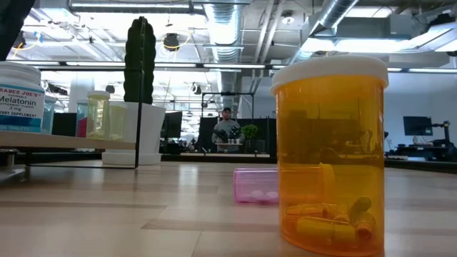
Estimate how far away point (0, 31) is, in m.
0.381
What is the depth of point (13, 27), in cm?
40.1
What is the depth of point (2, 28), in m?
0.382
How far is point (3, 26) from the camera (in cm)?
38.2
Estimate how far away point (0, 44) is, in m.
0.388
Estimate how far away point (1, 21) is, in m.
0.378
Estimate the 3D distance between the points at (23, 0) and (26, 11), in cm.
2.0
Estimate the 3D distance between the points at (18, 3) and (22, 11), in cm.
1.4
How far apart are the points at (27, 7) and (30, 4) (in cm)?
0.8
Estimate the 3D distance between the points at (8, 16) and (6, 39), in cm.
3.8
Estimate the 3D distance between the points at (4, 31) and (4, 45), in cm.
2.3
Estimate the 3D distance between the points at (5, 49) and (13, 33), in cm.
3.1
